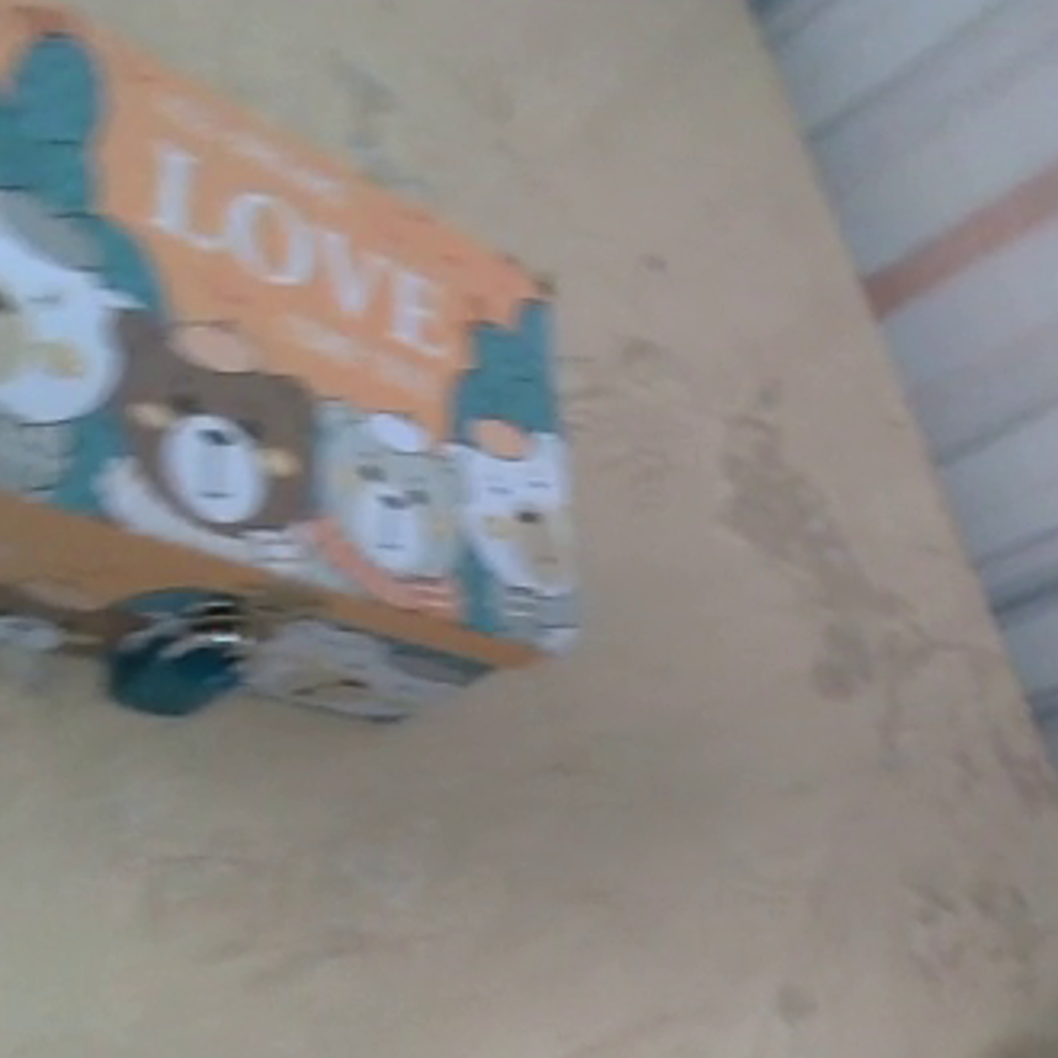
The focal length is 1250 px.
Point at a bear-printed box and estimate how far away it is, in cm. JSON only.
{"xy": [171, 379], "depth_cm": 27.4}
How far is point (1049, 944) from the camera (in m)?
0.667
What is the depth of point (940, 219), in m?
0.806
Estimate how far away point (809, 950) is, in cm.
50.4
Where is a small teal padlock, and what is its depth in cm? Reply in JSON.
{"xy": [171, 668], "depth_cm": 30.7}
